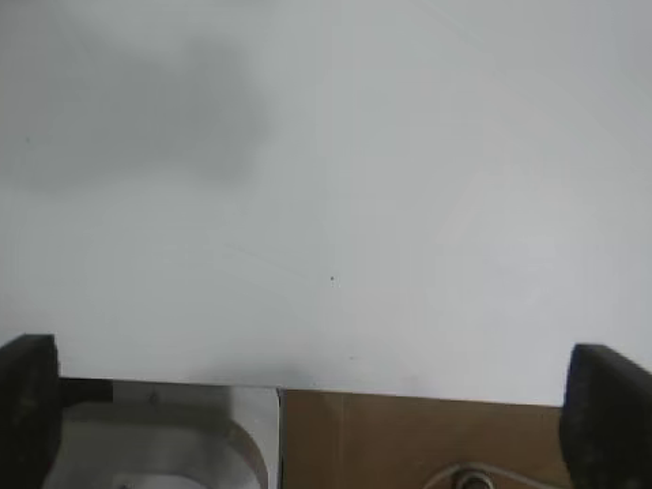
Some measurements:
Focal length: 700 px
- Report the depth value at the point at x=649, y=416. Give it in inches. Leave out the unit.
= 3.9
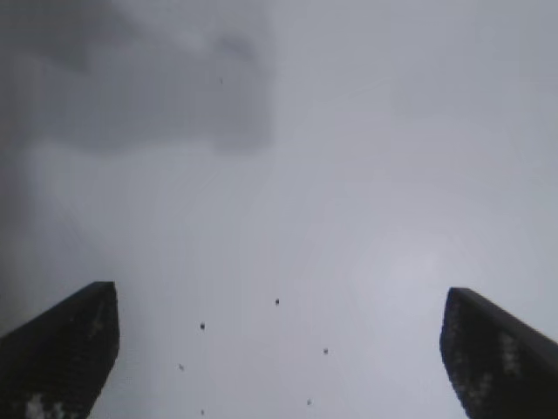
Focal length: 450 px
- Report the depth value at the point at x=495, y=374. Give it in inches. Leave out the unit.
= 3.8
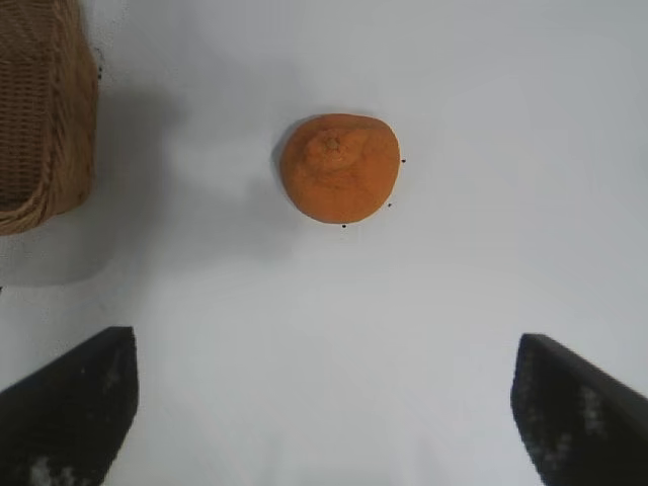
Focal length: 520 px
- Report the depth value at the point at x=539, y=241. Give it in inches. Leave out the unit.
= 13.3
